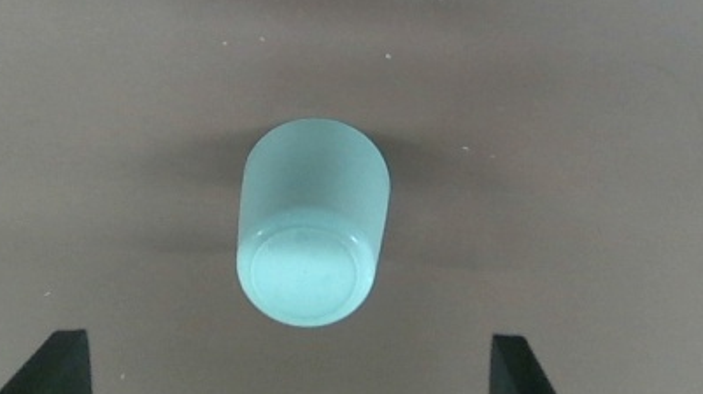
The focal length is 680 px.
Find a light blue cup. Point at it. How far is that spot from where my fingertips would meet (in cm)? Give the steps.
Where the fingertips would meet: pixel (298, 350), depth: about 16.4 cm
Light blue cup: pixel (316, 175), depth: about 29.6 cm
Ahead = object depth - fingertip depth = 29.6 - 16.4 = 13.2 cm
Right of the fingertips: about -0.1 cm
Down from the fingertips: about -2.8 cm
Distance = sqrt(ahead^2 + right^2 + down^2) = sqrt(13.2^2 + (-0.1)^2 + (-2.8)^2) = 13.5 cm
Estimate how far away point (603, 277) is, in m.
0.367
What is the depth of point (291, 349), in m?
0.387
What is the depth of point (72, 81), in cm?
33.6
